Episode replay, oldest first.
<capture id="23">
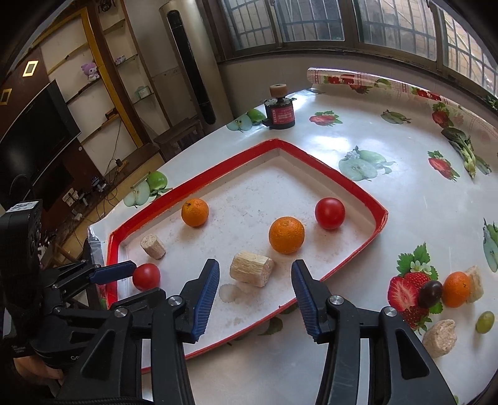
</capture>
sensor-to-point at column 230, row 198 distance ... 0.25 m
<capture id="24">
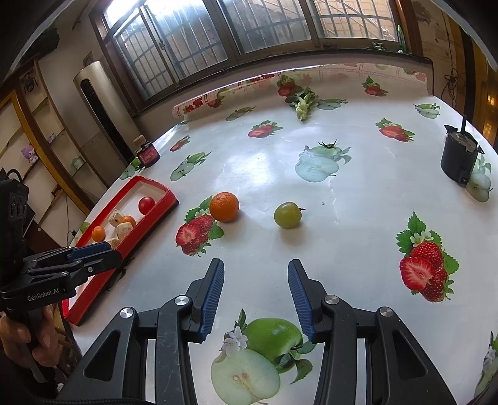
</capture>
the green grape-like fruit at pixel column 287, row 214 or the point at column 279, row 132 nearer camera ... the green grape-like fruit at pixel column 287, row 214
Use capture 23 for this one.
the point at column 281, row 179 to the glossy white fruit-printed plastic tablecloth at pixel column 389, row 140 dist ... 0.24 m
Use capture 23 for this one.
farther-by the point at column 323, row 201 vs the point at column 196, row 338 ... 0.12 m
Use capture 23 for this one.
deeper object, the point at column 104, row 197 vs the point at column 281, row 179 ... the point at column 104, row 197
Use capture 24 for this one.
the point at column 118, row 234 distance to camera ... 0.24 m
